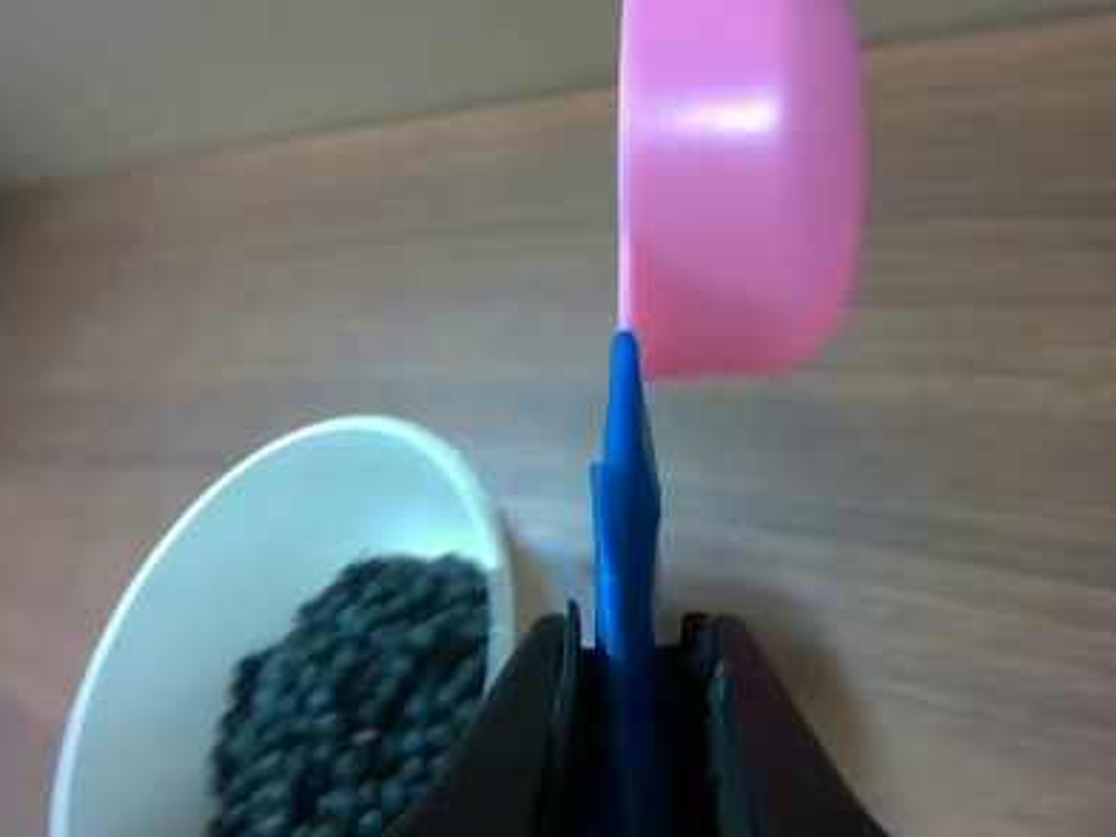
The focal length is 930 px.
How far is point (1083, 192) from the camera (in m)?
0.334
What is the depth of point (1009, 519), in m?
0.290
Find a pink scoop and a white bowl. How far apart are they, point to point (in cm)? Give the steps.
Pink scoop: at (741, 81), depth ≈ 12.9 cm
White bowl: at (354, 491), depth ≈ 32.3 cm
Gap across the image ≈ 14.8 cm
Depth gap = 32.3 - 12.9 = 19.4 cm
Straight-line distance = √(gap across the image² + depth gap²) = √(14.8² + 19.4²) = 24.4 cm
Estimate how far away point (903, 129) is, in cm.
38.7
